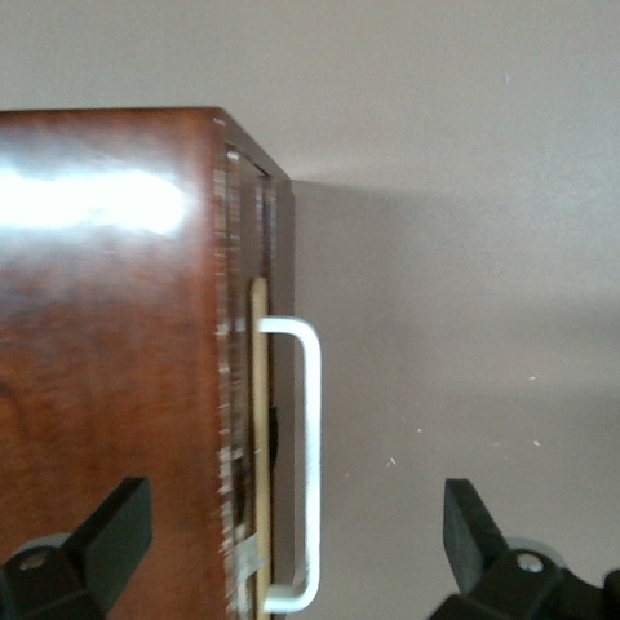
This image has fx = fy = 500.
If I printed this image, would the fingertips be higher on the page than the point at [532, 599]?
yes
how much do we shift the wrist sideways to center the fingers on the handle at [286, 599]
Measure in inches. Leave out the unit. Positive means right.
-0.5
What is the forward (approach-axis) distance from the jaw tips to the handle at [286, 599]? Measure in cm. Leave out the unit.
10.8
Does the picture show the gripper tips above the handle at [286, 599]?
yes
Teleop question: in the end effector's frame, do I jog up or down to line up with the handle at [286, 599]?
down
